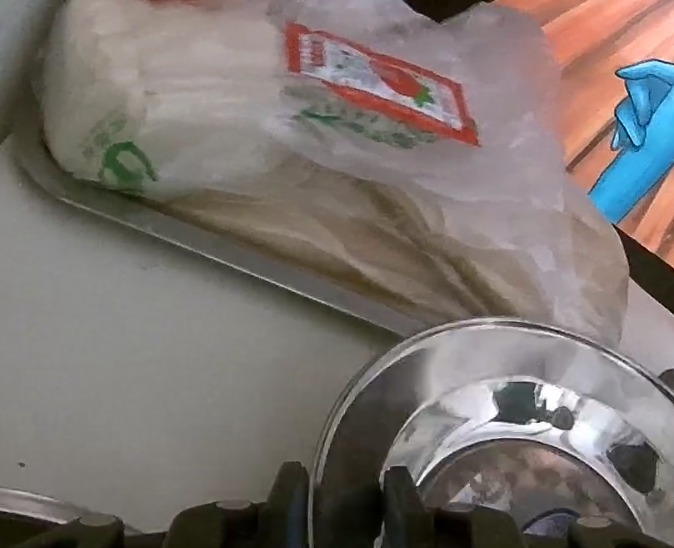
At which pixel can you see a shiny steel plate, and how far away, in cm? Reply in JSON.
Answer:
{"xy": [555, 448], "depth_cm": 19.5}

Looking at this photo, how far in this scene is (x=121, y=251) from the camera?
0.213 meters

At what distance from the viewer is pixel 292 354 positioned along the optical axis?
0.742 ft

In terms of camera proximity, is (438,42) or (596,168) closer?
(438,42)

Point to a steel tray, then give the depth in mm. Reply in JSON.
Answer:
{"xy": [139, 209], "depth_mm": 214}

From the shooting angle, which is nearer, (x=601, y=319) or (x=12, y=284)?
(x=12, y=284)

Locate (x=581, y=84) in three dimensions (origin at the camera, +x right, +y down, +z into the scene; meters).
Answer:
(0.265, -0.211, 0.624)

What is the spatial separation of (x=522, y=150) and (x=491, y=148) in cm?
1.8

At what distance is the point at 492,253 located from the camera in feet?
0.812

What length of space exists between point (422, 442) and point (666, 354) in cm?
30.4

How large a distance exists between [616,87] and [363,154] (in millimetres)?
542

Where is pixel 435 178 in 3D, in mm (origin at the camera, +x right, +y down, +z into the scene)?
(36, -36, 228)

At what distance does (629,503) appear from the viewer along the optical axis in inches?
7.29

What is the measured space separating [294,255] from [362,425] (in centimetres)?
9.1

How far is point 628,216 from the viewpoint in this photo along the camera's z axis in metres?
0.735

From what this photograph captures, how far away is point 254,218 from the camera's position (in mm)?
231

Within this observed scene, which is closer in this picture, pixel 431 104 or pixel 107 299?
pixel 107 299

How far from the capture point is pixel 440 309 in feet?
0.850

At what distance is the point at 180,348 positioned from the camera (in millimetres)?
203
